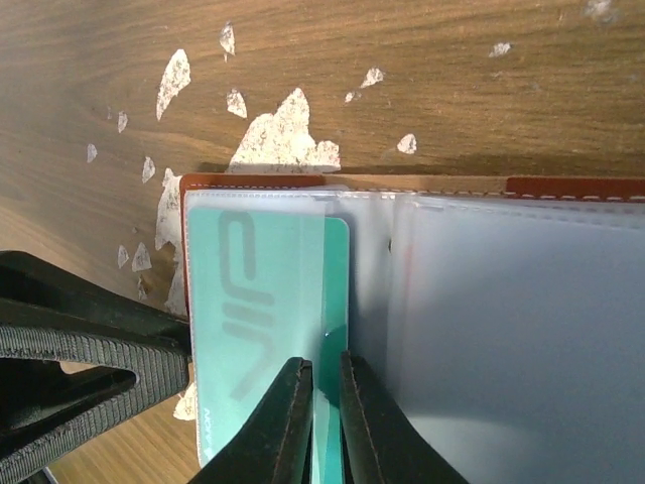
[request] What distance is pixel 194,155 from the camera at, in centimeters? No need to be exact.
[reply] 13 cm
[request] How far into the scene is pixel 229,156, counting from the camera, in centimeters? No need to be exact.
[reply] 12 cm
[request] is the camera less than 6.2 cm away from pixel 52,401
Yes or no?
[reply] no
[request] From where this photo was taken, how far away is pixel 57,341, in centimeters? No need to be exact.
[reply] 11 cm
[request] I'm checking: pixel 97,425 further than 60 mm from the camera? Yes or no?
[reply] yes
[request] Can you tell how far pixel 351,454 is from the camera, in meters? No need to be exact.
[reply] 0.07 m
